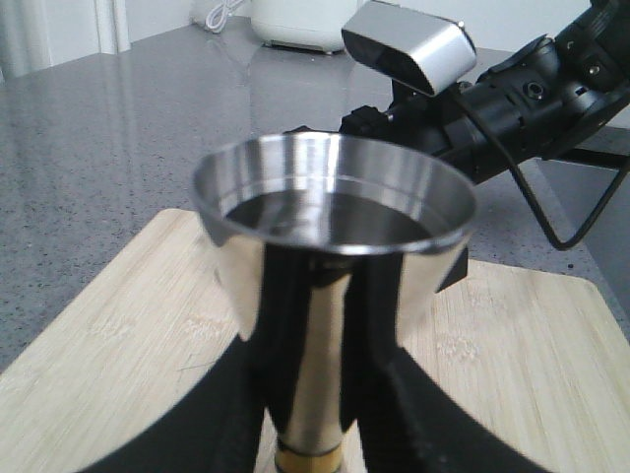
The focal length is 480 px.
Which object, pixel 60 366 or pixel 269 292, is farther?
pixel 60 366

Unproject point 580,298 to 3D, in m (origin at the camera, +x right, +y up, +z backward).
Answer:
(0.155, -0.048, -0.287)

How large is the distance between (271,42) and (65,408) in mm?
872

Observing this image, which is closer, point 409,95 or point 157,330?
point 157,330

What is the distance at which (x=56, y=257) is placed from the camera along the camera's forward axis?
0.303 m

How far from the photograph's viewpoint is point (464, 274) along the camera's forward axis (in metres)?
0.289

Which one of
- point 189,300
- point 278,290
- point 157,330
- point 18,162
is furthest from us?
point 18,162

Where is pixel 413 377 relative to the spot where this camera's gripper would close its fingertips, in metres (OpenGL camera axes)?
(0.018, 0.004, 0.028)

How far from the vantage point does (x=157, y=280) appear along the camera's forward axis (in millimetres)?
265

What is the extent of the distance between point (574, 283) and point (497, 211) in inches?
5.17

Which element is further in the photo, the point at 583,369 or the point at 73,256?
the point at 73,256

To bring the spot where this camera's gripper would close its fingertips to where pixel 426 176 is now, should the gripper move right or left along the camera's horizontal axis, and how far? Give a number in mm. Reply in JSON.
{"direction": "right", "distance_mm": 23}

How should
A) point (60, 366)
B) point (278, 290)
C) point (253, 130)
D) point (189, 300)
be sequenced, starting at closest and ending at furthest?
point (278, 290) → point (60, 366) → point (189, 300) → point (253, 130)

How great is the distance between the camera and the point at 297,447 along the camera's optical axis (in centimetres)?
9.9

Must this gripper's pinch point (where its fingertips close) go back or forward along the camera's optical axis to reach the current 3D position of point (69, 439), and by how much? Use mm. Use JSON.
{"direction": "forward", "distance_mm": 64}

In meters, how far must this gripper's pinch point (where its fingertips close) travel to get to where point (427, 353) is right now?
0.137

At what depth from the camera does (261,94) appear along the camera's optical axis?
0.668 metres

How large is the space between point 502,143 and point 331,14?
0.704 metres

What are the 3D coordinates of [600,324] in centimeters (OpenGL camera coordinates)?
(15.6, -5.9, -26.7)

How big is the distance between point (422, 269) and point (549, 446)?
17.1 cm

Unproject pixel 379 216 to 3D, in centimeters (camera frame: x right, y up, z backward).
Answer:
(1.4, 0.0, -10.4)

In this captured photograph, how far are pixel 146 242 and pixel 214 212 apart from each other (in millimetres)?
240

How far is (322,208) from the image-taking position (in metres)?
0.106

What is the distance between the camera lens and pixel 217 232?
7.1 centimetres

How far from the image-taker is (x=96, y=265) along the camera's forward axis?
0.986 feet

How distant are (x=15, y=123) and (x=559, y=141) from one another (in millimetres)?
484

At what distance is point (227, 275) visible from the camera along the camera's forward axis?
7.6cm
